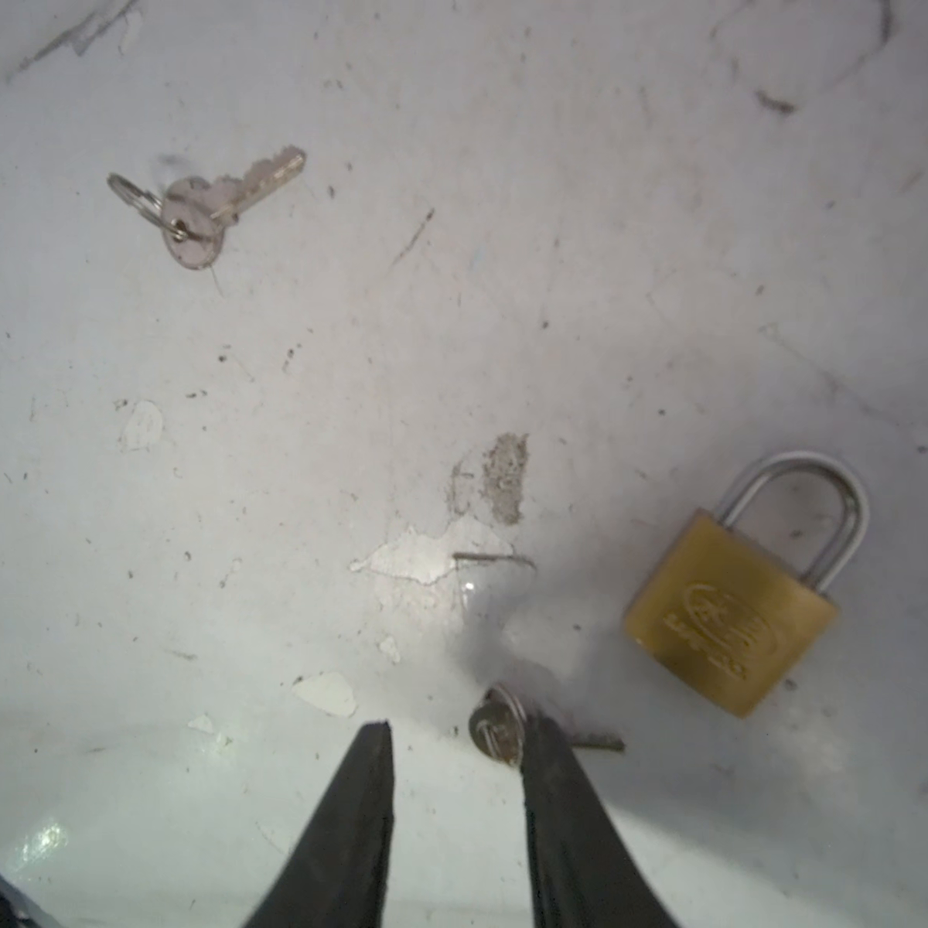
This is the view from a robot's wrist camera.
If you ran a tape measure from the lens to each object, which of the key at pixel (x=201, y=207) or the brass padlock would give the larger reading?
1) the brass padlock
2) the key
-> 2
If a visual-servo error is the brass padlock's pixel position minus the key at pixel (x=201, y=207)'s, does the x part of that error point left or right?
1) right
2) left
-> 1
In the OpenGL convention, where the camera looks down the negative z axis, which object has a z value nearer to zero, the brass padlock or the key at pixel (x=201, y=207)?
1) the brass padlock
2) the key
-> 1
If this photo were printed on thin paper and viewed through the back against a light, would the key at pixel (x=201, y=207) appear to the left or right of the brass padlock?
1) right
2) left
-> 1
